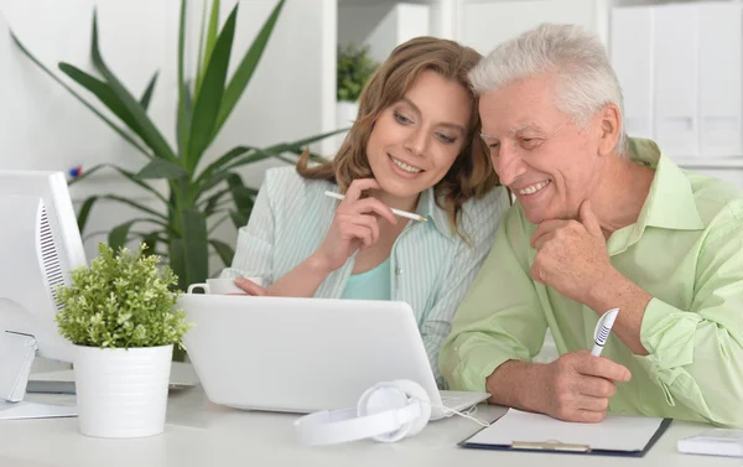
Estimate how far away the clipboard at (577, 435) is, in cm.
183.5
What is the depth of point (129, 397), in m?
1.84
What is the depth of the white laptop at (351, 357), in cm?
190.3
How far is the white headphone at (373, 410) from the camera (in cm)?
180.0
